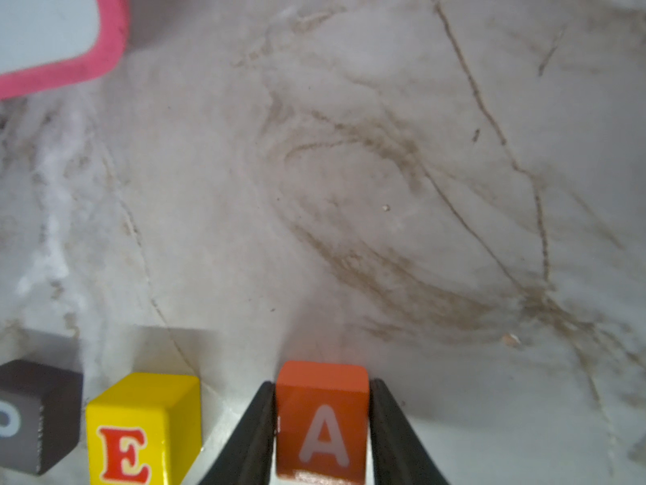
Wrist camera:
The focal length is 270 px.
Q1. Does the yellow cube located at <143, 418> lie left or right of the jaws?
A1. left

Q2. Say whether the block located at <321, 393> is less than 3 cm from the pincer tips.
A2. yes

